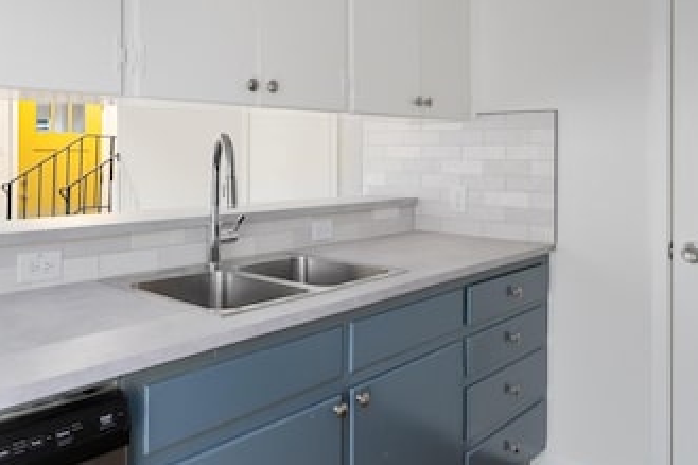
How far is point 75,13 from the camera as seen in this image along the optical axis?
141 centimetres

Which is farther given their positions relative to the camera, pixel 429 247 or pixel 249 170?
pixel 249 170

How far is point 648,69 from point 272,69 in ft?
4.86

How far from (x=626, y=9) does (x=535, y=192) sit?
0.81m

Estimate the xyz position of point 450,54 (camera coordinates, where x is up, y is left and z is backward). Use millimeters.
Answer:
(798, -443, -2741)

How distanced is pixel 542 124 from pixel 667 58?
0.52 m

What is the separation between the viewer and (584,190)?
105 inches

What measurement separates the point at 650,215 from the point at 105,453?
2.14 metres

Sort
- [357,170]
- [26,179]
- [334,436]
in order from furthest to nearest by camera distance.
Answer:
[26,179]
[357,170]
[334,436]

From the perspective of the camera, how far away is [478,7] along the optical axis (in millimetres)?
2850

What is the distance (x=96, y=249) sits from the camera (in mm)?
1770

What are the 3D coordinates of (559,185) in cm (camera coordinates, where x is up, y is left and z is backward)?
(21, -87, -271)

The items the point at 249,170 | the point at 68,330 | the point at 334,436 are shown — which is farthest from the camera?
the point at 249,170

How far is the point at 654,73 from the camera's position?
2.43 meters

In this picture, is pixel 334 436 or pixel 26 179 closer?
pixel 334 436

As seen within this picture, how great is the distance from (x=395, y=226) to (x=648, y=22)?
4.30ft

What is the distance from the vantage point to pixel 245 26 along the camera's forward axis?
183 centimetres

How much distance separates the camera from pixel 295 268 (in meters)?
2.30

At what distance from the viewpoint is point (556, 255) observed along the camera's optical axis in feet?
9.04

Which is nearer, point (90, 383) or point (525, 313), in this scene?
point (90, 383)

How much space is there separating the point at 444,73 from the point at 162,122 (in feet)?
9.74

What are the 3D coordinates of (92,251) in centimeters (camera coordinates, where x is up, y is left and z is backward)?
(-5, 75, -176)

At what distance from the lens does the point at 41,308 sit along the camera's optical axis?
146 centimetres
